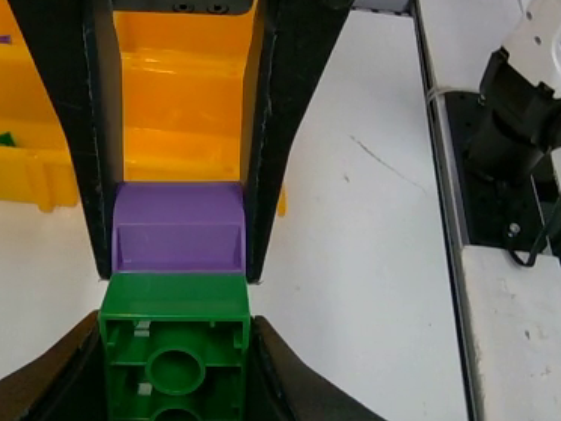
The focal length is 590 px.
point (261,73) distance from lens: 127 mm
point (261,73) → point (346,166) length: 484 mm
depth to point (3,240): 488 mm
